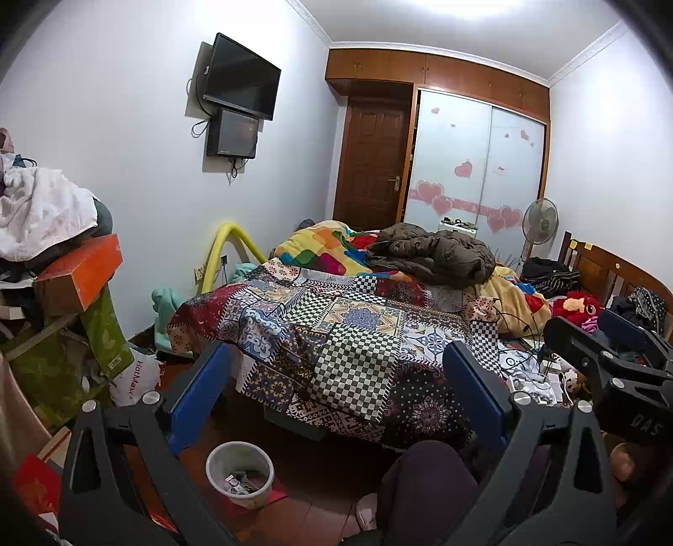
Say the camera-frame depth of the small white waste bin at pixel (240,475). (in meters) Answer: Approximately 0.580 meters
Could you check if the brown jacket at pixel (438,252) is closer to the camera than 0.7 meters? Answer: No
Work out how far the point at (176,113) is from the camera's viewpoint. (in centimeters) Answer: Approximately 92.5 centimeters
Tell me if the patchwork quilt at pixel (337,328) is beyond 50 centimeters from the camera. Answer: Yes
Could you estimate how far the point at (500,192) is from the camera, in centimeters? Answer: Approximately 218.0 centimeters
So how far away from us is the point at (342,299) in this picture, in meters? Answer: Approximately 0.900 meters
